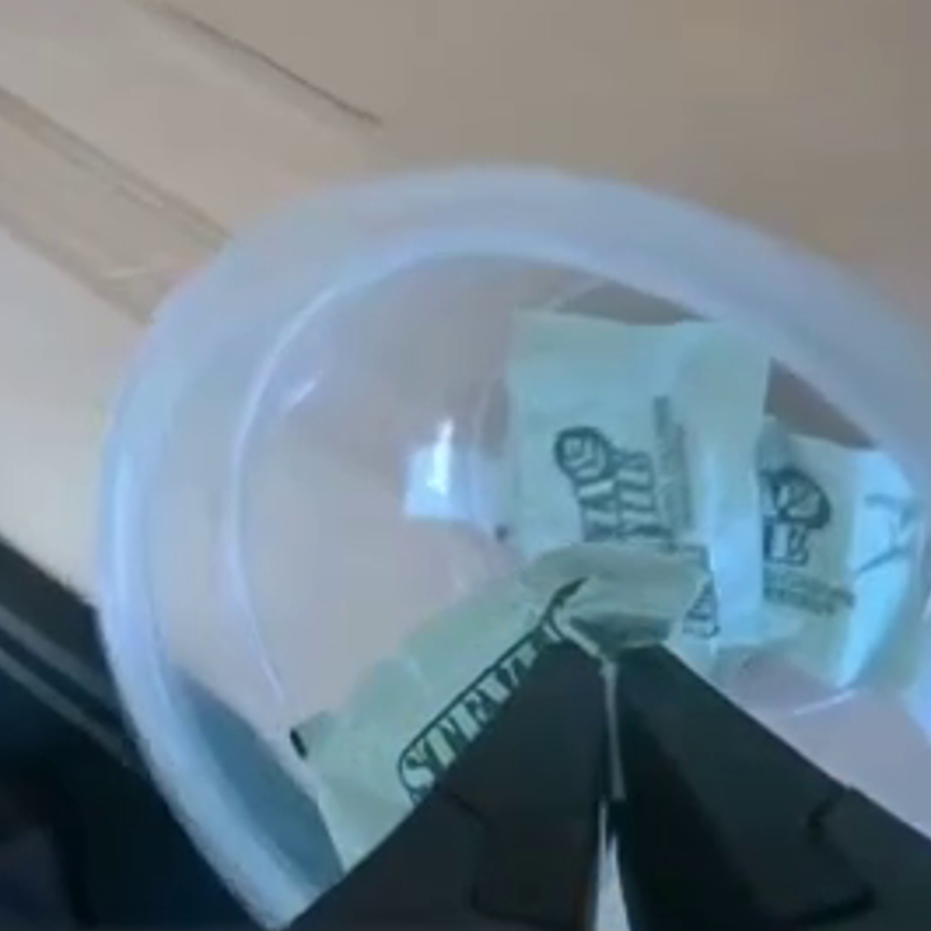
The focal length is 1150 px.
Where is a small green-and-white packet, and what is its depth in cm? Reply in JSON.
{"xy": [635, 397], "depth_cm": 13.3}
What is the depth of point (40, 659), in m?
0.224
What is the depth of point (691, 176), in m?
0.134
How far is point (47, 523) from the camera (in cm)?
22.2
